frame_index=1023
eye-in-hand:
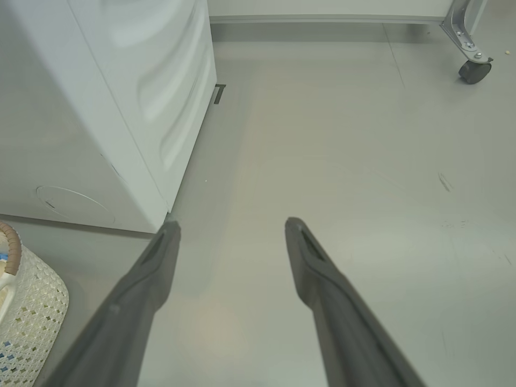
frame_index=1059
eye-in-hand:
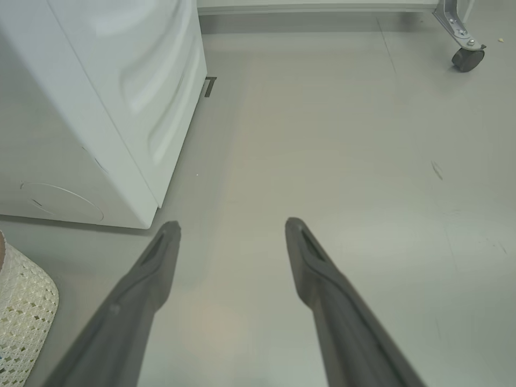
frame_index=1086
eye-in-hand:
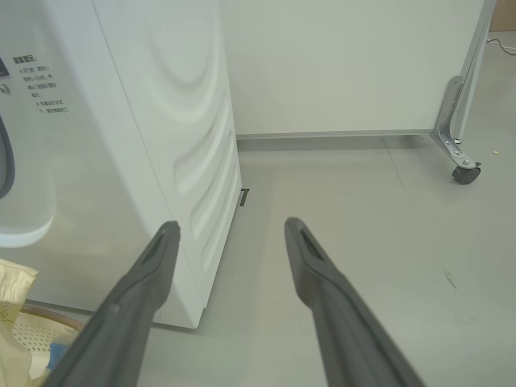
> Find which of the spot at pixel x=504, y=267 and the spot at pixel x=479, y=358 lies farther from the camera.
The spot at pixel x=504, y=267, by depth.
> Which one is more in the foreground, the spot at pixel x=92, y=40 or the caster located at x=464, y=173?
The spot at pixel x=92, y=40 is closer to the camera.
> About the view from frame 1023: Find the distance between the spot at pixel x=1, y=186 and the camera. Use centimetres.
Roughly 32.6 cm.
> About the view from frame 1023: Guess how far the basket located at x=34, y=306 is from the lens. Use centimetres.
It's 27.6 cm away.
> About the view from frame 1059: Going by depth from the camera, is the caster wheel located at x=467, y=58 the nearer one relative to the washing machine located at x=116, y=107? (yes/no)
No
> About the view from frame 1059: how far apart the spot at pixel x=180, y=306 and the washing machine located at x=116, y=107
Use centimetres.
About 25.7 cm, straight-line.
